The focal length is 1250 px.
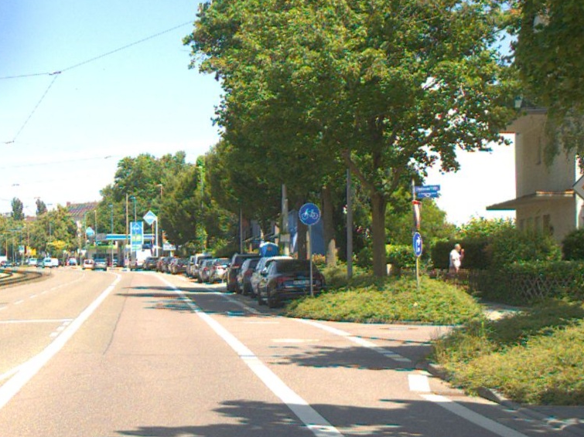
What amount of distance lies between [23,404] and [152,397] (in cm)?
151

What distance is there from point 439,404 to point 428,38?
84.2 ft

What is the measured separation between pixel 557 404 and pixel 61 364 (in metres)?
7.42

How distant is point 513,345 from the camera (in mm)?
18059

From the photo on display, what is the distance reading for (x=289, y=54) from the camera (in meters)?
33.8

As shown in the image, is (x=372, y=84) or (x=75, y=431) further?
(x=372, y=84)

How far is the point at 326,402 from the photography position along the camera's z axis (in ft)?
45.4

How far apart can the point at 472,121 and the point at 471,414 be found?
2446cm

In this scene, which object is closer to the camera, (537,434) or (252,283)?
(537,434)

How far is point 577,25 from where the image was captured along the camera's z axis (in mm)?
18472

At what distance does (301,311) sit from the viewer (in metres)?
34.3

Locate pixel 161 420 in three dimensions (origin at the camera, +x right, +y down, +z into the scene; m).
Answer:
(-1.25, 1.84, 11.81)

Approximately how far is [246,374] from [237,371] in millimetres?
352

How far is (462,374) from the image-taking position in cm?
1645

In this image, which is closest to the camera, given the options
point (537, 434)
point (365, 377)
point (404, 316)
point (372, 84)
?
point (537, 434)

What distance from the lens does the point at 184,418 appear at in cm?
1208

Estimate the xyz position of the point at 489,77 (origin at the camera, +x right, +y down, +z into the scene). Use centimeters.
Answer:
(528, -363, 3446)

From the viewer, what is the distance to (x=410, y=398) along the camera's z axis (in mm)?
14412

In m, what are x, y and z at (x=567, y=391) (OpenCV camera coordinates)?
(3.04, 1.84, 14.21)

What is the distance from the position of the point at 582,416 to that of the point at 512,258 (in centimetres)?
2388

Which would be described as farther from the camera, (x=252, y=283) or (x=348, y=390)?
(x=252, y=283)

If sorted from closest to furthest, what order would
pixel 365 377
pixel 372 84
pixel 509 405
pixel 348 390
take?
pixel 509 405 → pixel 348 390 → pixel 365 377 → pixel 372 84

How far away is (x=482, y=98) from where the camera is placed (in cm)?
3494
